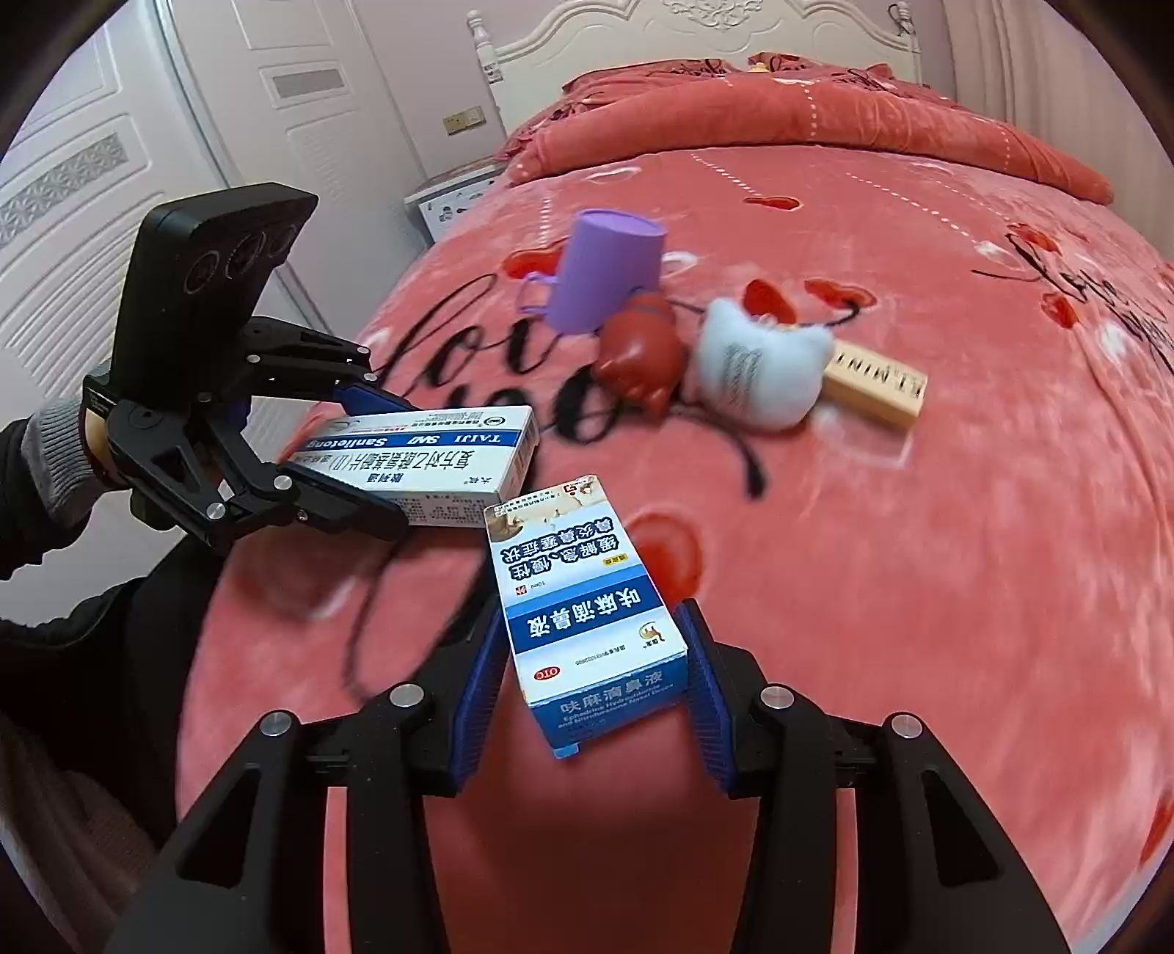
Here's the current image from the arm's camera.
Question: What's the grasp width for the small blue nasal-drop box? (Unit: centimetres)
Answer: 3.6 centimeters.

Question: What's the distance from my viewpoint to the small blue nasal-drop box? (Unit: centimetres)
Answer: 10.3 centimeters.

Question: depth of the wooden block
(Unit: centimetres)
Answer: 14.9 centimeters.

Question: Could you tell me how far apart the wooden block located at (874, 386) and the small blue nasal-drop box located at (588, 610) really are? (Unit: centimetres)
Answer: 14.2 centimeters.

